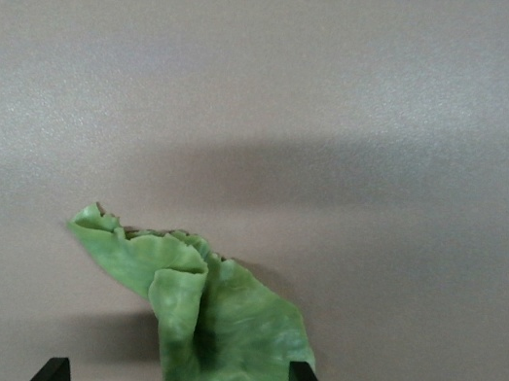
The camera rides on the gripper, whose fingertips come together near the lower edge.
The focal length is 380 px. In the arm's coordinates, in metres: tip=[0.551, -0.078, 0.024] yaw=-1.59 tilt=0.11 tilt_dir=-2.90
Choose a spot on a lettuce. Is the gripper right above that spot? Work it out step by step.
Lettuce: pixel (205, 346)
Spot straight below the gripper: (180, 363)
Error right in the image ≈ 0.012 m
Error up in the image ≈ 0.002 m
Image right, in the arm's axes = (cos(yaw), sin(yaw)) = (cos(-1.59), sin(-1.59)) = (-0.019, -1.000)
Image up, in the arm's axes = (-sin(yaw), cos(yaw)) = (1.000, -0.019)
Move = error right × image right + error up × image up = 0.012 × (-0.019, -1.000) + 0.002 × (1.000, -0.019) = (0.002, -0.012) m
Target = tip + move = (0.551, -0.078) + (0.002, -0.012) = (0.553, -0.090) m
Length of the move = √(0.002² + (-0.012)²) = 0.012 m
Lined up (within 0.02 m)? 0.012 < 0.02, so yes
